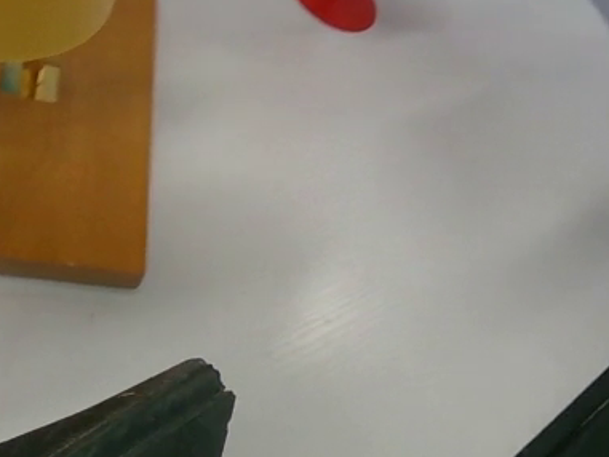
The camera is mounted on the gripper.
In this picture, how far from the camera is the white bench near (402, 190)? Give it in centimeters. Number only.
49.7
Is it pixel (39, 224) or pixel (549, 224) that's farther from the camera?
pixel (549, 224)
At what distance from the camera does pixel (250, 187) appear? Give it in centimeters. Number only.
44.6
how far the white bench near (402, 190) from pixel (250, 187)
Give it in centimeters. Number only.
11.4
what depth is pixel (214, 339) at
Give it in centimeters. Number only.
38.7
